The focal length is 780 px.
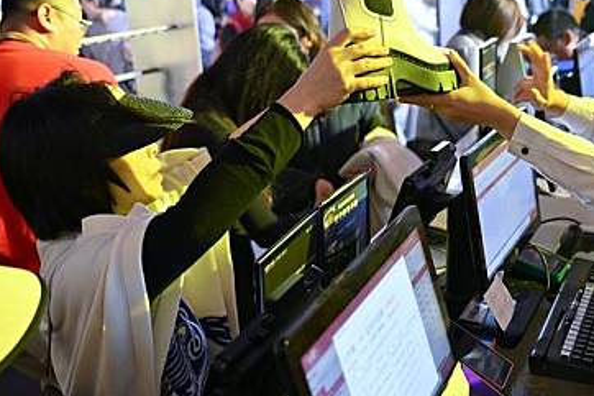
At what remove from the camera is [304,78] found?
131 centimetres

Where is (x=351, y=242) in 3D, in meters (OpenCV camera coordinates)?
(0.10, 0.08, 1.35)

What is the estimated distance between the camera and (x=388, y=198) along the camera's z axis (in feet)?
6.79

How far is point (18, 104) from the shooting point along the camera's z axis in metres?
1.49

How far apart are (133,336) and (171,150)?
913mm

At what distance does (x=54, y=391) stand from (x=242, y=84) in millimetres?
1301

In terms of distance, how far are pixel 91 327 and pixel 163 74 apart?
11.8 feet

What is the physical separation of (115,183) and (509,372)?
82cm

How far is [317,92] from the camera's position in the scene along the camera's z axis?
1.29 meters

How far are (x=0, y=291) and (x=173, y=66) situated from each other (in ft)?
12.9

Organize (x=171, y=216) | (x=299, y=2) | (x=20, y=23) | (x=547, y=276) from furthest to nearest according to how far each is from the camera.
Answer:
(x=299, y=2)
(x=20, y=23)
(x=547, y=276)
(x=171, y=216)

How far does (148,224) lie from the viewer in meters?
1.33

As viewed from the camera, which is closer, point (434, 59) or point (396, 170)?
point (434, 59)

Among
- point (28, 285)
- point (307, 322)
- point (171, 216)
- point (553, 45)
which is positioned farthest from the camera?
point (553, 45)

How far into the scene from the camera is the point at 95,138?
4.71 feet

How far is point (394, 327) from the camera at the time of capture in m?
1.03

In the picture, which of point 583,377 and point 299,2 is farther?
point 299,2

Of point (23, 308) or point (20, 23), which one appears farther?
point (20, 23)

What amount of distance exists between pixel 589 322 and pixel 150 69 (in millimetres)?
3694

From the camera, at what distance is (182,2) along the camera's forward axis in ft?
15.0

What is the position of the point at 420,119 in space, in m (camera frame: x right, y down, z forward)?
(0.62, -0.39, 3.83)

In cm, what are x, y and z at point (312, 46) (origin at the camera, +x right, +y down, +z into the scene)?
(7, -61, 317)

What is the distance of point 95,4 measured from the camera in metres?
5.58
